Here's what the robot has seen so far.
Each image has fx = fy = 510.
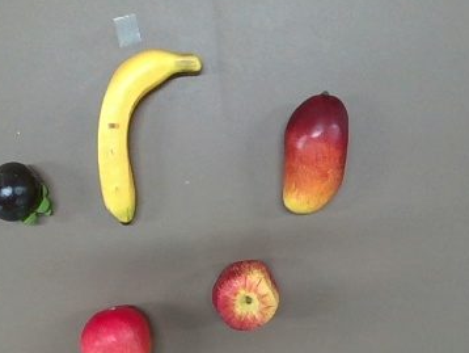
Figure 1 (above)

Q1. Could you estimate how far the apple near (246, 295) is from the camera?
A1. 514 millimetres.

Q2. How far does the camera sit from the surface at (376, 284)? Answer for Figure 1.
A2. 575 millimetres.

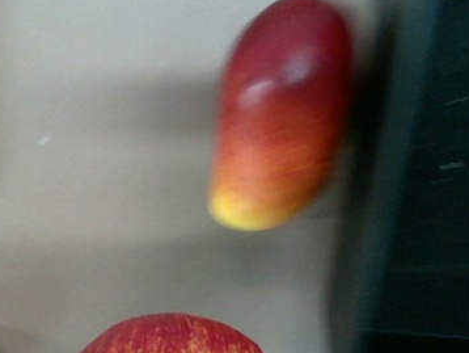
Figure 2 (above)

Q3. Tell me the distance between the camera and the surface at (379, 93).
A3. 234 millimetres.

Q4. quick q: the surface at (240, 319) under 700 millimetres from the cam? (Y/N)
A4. Y.

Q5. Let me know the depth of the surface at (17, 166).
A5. 301 millimetres.

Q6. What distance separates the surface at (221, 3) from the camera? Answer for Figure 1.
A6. 542 millimetres.

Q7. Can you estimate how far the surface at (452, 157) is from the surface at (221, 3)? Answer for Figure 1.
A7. 295 millimetres.

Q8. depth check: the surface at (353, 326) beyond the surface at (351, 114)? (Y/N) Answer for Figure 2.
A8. N.

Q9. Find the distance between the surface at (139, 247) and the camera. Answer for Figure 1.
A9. 566 millimetres.

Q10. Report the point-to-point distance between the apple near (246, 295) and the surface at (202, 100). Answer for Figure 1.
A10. 211 millimetres.

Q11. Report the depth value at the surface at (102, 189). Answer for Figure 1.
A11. 528 millimetres.

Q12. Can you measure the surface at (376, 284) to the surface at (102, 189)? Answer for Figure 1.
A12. 320 millimetres.

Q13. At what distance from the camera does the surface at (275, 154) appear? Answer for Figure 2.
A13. 242 millimetres.

